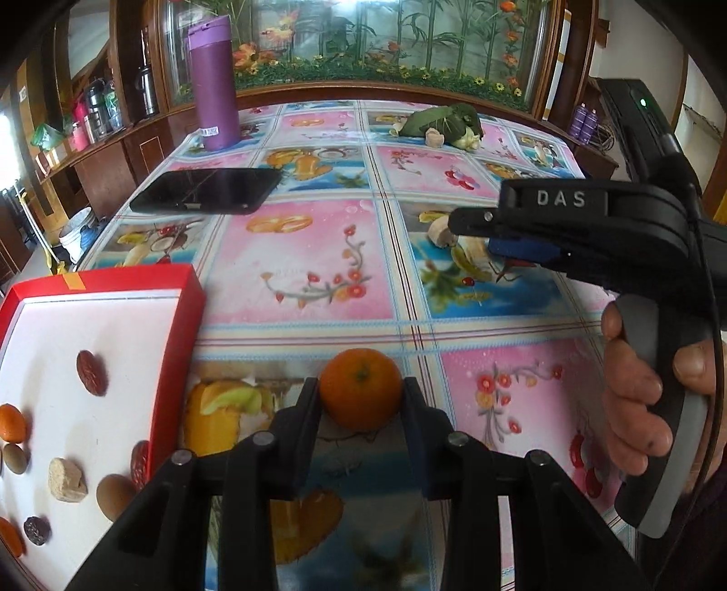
Let me know the depth of the black phone seen at (203, 189). [centimeters] A rough figure will do. Answer: 23
Is the small orange fruit seen at (359, 384) more than 5 cm in width? Return a boolean. Answer: False
Tell me how far into the scene the small orange fruit seen at (359, 384) sits, measured from the camera. [centimeters] A rough figure will do. Answer: 10
